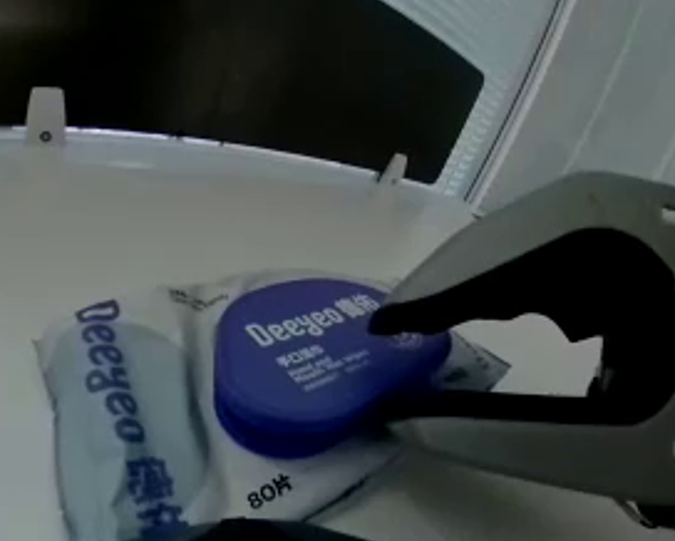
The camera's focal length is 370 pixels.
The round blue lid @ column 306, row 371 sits 11.5 cm from the camera.
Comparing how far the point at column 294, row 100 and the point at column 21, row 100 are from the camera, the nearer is the point at column 21, row 100.
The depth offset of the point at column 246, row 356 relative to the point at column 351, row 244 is -23.3 cm.
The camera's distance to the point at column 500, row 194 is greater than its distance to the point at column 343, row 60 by 45.3 cm.
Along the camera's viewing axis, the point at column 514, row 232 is 10.7 cm out.
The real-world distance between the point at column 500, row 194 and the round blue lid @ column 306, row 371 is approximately 95.2 cm.
